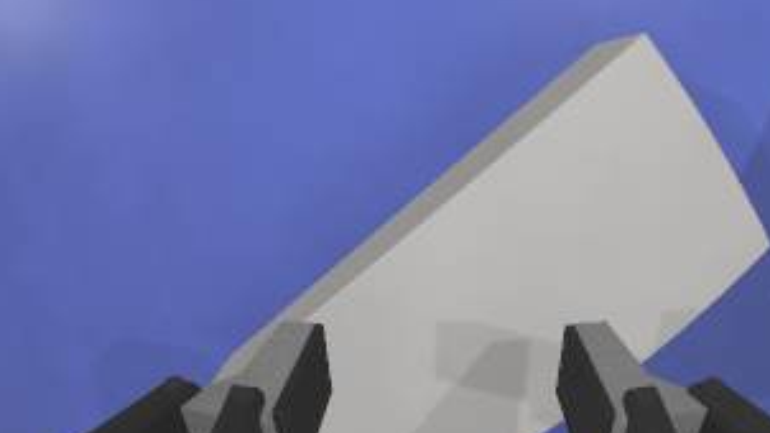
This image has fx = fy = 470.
Operator: Need to align with the box seen at (511,278): what's my horizontal and vertical correction? A rough figure will do.
Robot: 2 cm to the right, then 1 cm up
Operator: Please find the distance between point (103,312) and the gripper's fingertips. A rough figure will do.
Robot: 19 cm
Operator: How far forward must the end effector still travel before its fingertips draw even with the box seen at (511,278)? A rough figure will do.
Robot: 3 cm
